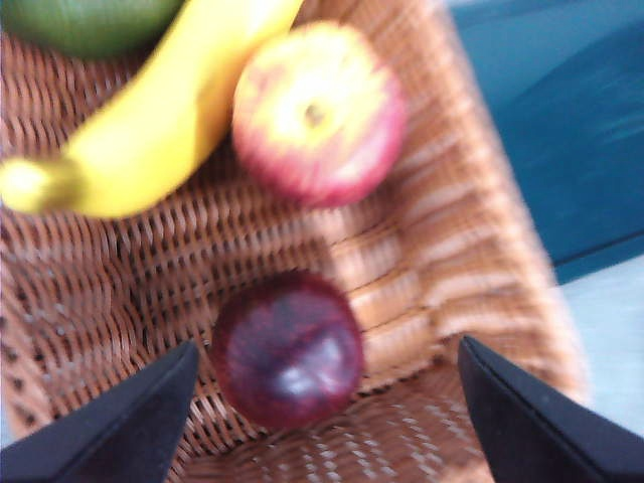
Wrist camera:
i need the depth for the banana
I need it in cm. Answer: 16.8
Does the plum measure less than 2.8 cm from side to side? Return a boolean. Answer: False
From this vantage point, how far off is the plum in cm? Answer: 15.4
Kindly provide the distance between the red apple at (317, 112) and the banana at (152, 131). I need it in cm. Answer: 6.1
